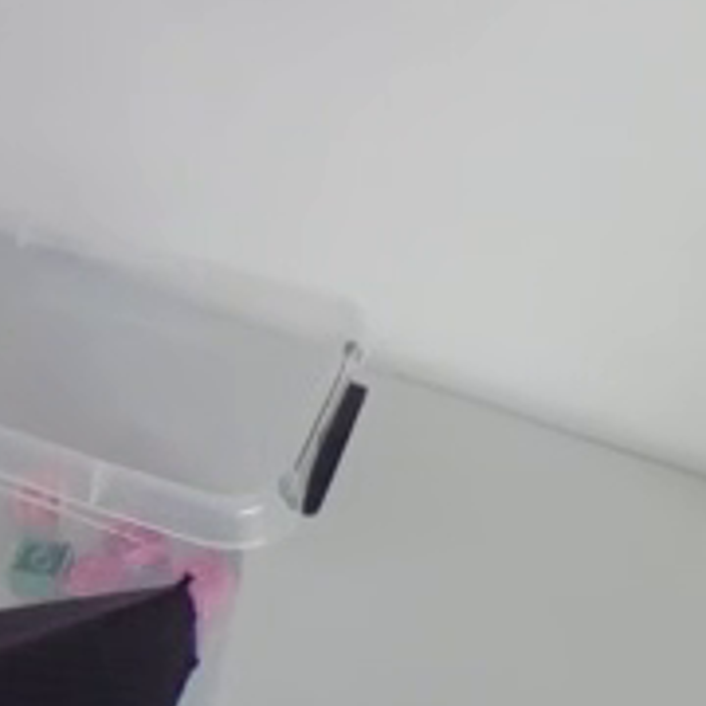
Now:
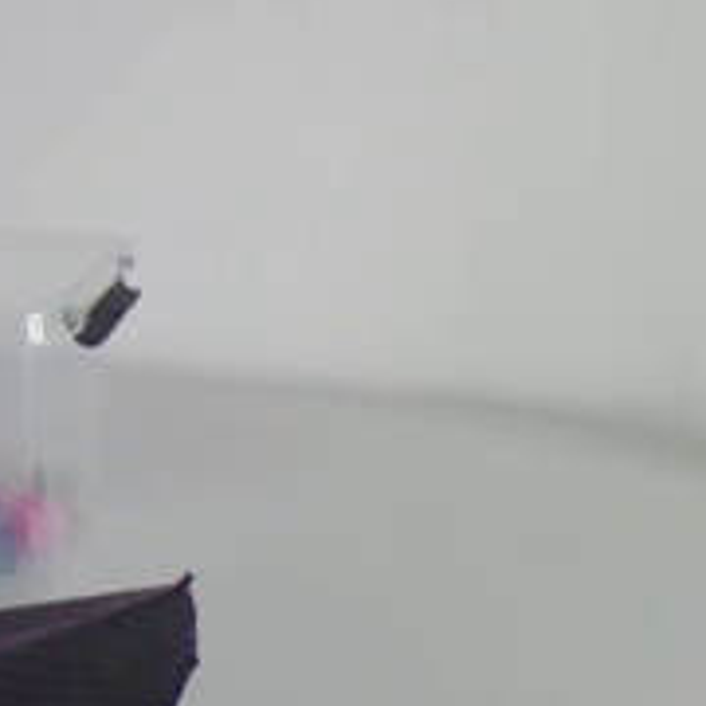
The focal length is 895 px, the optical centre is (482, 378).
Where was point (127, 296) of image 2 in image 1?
[352, 399]
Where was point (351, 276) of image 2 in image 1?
[592, 309]
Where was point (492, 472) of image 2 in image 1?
[697, 577]
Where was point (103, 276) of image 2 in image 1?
[331, 369]
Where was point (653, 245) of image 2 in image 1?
out of view
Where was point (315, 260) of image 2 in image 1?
[557, 284]
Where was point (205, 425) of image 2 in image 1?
[406, 452]
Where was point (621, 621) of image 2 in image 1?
out of view
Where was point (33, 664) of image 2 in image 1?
on the gripper
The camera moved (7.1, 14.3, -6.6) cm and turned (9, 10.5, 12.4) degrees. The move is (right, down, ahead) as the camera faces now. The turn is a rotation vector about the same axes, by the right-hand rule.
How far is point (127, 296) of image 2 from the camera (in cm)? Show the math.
Match in image 1: (352, 399)
Lens distortion: too large to triangulate
Depth ≈ 46.5 cm
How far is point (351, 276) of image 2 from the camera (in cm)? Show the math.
Match in image 1: (592, 309)
Lens distortion: small
Without the rotation = (592, 309) rotated by (-9, -10.5, -12.4) degrees = (426, 445)
Shift in y = 445 − 276 = 169 px
Pixels from centre = 445 − 378 = 67 px
Depth = (focal length × move down − pixels from centre × move ahead) ÷ shift = (895 × 14.3 − 67 × (-6.6)) ÷ 169 = (12798.5 − (-442.2)) ÷ 169 = 13240.7 ÷ 169 = 78.3 cm
